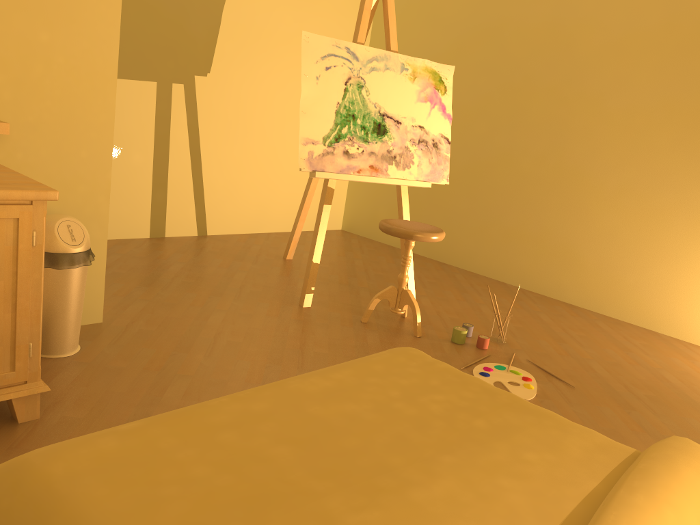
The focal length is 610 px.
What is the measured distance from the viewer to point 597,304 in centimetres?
420

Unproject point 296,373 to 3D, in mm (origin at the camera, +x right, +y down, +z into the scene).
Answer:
(-220, 456, 2486)

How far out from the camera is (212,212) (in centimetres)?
467

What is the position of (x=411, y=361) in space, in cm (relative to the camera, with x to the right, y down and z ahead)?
(17, 27, 166)

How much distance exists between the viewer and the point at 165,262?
377cm

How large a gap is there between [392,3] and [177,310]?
6.83ft

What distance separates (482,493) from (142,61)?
3694 millimetres

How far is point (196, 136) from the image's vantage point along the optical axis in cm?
439

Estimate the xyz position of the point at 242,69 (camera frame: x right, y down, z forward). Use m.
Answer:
(-0.80, -1.44, 4.52)

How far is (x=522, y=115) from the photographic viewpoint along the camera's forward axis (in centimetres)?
447

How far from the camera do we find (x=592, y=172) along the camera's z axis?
164 inches

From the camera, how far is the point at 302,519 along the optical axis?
3.13 ft

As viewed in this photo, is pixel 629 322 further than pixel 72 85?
Yes

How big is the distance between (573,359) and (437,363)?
1.80m

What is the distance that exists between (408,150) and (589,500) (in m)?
2.67

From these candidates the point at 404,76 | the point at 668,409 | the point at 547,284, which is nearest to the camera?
the point at 668,409

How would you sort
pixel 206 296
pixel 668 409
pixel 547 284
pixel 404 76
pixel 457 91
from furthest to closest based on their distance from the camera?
pixel 457 91, pixel 547 284, pixel 404 76, pixel 206 296, pixel 668 409

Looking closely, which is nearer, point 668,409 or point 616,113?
point 668,409

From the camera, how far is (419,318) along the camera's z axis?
10.3 ft

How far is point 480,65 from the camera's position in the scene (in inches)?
184

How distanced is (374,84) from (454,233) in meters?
1.85

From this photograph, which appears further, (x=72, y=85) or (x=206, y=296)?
(x=206, y=296)

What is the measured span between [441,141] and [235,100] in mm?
1722
